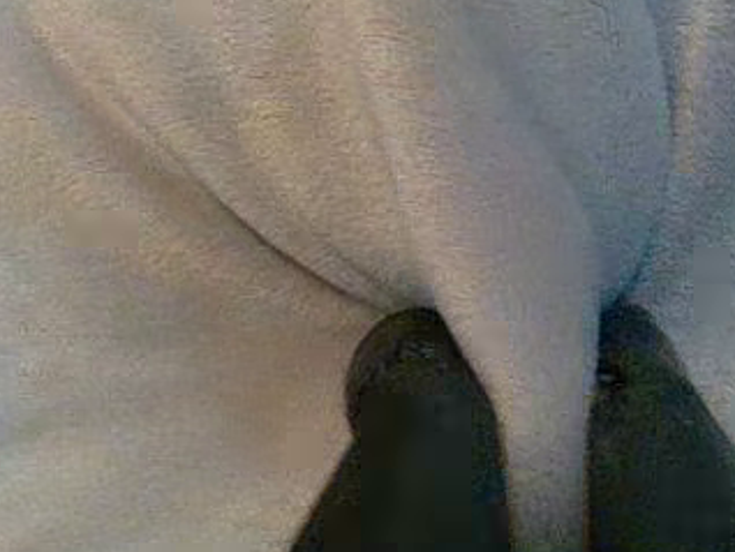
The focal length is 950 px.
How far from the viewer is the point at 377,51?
0.256 feet

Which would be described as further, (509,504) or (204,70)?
(204,70)

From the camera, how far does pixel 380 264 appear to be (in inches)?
3.45

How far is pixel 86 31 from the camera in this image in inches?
3.79

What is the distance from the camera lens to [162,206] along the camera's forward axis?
0.336 feet

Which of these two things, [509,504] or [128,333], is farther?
[128,333]

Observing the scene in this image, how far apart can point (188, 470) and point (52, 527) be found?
0.016m

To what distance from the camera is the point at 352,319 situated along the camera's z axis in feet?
0.322

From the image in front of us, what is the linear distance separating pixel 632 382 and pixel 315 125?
0.036m

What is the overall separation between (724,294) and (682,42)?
0.082 feet

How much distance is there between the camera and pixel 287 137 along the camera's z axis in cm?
8.8

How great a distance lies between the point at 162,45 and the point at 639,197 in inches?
1.87

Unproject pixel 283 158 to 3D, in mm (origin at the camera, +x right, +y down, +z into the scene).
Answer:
(-8, -11, 90)

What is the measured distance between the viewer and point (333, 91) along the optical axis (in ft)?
0.271

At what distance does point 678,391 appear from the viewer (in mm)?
72

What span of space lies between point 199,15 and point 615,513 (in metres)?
0.057

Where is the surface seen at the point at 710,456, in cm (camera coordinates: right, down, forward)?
(2.4, 1.3, 6.5)

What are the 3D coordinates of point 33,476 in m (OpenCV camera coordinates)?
(-0.037, 0.022, 0.108)

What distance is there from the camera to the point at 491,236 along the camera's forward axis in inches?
3.02
